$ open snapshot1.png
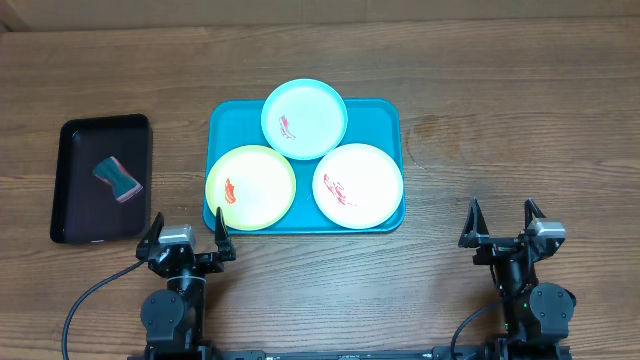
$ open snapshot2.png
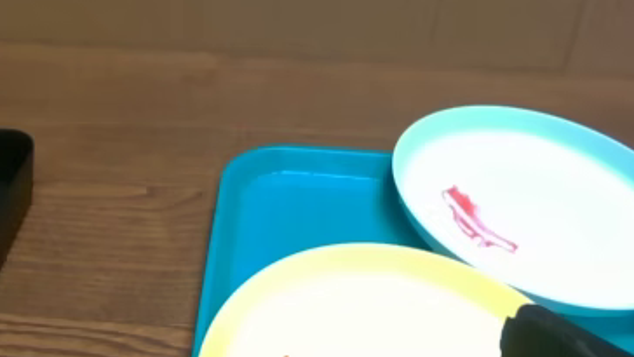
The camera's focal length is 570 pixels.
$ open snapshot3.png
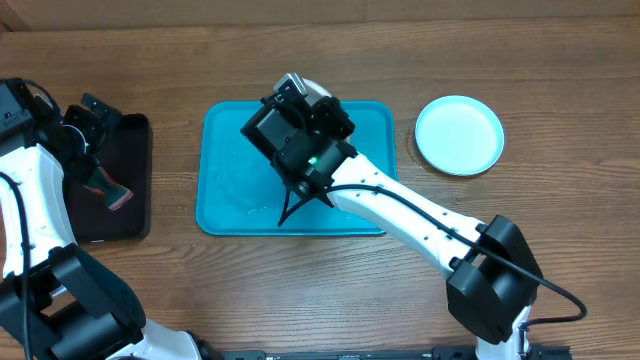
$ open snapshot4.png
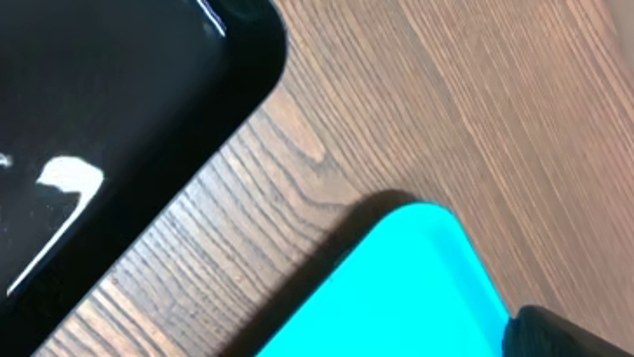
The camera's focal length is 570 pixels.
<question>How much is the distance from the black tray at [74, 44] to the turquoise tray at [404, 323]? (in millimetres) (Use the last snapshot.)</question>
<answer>253 mm.</answer>
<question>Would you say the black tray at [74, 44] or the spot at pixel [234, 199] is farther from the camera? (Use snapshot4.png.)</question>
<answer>The spot at pixel [234, 199].</answer>
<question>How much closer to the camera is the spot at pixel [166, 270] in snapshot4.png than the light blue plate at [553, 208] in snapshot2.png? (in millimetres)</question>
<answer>152 mm.</answer>
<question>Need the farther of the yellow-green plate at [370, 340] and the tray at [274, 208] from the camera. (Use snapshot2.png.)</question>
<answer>The tray.</answer>
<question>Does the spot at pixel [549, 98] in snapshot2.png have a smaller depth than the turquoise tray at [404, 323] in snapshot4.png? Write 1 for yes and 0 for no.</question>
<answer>0</answer>
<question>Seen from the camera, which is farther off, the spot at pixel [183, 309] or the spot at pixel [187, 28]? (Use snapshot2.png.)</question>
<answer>The spot at pixel [187, 28].</answer>
